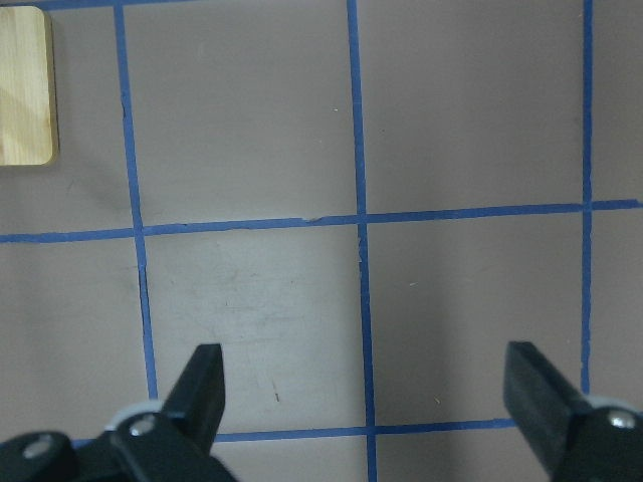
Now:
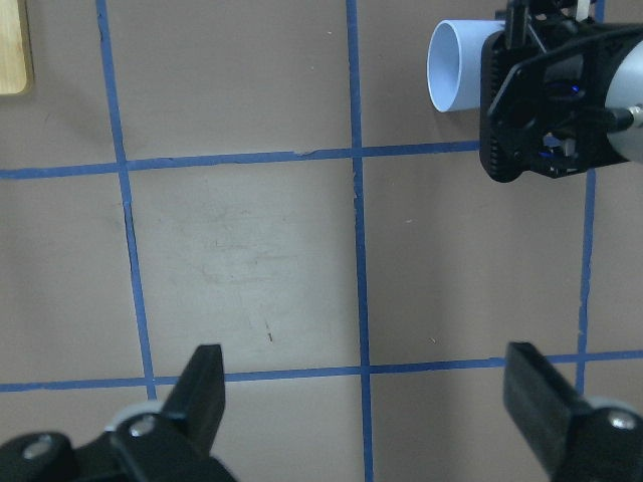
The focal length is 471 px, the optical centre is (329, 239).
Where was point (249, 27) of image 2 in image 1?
[261, 104]
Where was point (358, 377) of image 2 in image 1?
[363, 437]
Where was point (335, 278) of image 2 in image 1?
[340, 339]
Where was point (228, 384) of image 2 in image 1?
[235, 444]
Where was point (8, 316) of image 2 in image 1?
[22, 375]
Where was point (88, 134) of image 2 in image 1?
[108, 201]
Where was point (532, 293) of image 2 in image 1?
hidden
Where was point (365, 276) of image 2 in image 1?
[370, 337]
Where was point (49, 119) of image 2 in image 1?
[72, 188]
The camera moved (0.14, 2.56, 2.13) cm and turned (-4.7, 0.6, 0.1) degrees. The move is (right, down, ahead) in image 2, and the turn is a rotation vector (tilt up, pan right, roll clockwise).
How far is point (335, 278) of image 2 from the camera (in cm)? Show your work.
In image 1: (340, 339)
Lens distortion: small
Corrected for the turn = (340, 339) rotated by (4.7, -0.6, -0.1) degrees = (335, 299)
Disparity in y = 299 - 278 = 21 px
Pixels from centre = 299 - 239 = 60 px
Depth = (focal length × move down - pixels from centre × move ahead) / disparity = (471 × 2.56 - 60 × 2.13) / 21 = (1205.76 - 127.8) / 21 = 1077.96 / 21 = 51.3 cm
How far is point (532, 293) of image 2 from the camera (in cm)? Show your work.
In image 1: hidden, so can't triangulate
Depth by eye ≈ 50.9 cm
